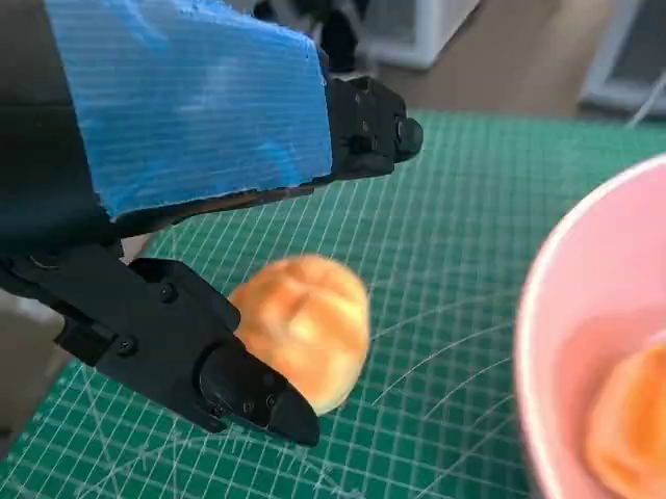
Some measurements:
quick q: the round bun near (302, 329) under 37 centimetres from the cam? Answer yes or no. yes
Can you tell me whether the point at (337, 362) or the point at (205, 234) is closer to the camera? Should be the point at (337, 362).
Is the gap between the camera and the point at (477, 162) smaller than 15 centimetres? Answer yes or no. no
